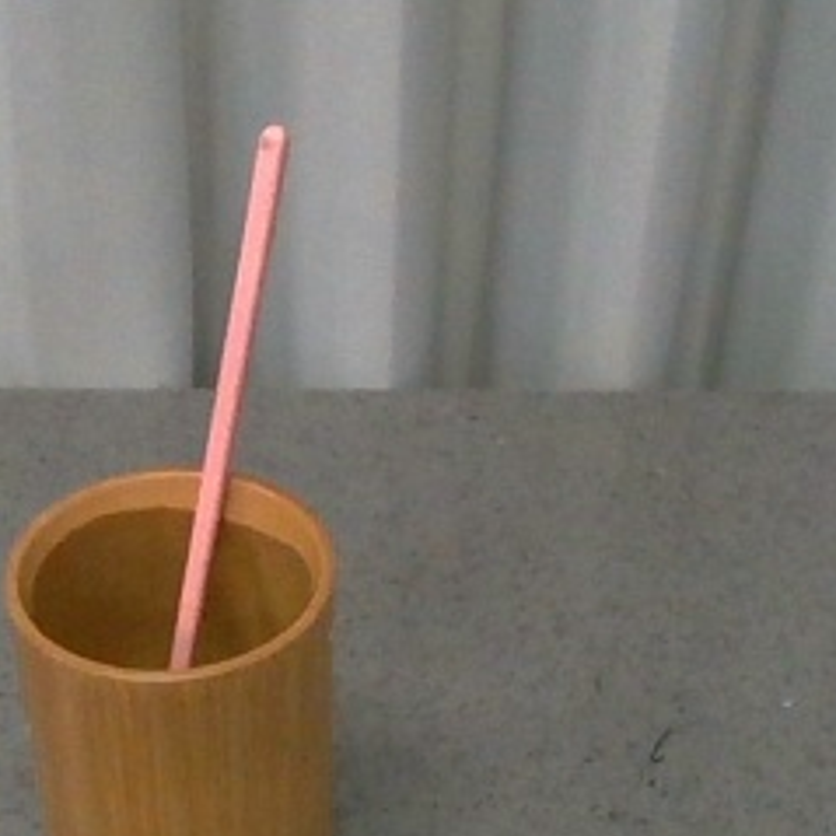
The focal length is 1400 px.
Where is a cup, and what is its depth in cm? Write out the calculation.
Location: (187, 778)
Endpoints: (36, 743), (330, 743)
Size in the image = 330 − 36 = 294 px
Physical size ≈ 7.5 cm
Depth = focal length × physical size ÷ size in the image = 1400 × 7.5 ÷ 294 = 35.7 cm
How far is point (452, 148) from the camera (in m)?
0.637
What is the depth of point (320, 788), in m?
0.369
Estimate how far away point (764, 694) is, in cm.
48.8
